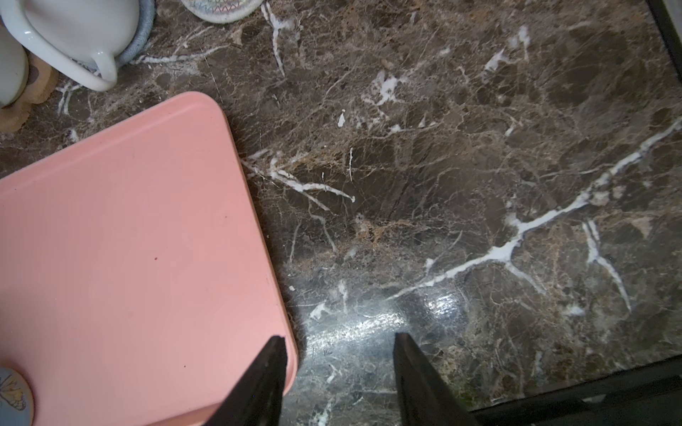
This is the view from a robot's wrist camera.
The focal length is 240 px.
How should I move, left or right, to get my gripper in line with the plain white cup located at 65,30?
Left.
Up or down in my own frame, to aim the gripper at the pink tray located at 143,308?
Down.
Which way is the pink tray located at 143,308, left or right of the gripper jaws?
Left.
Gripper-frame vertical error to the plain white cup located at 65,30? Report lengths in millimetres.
123mm up.
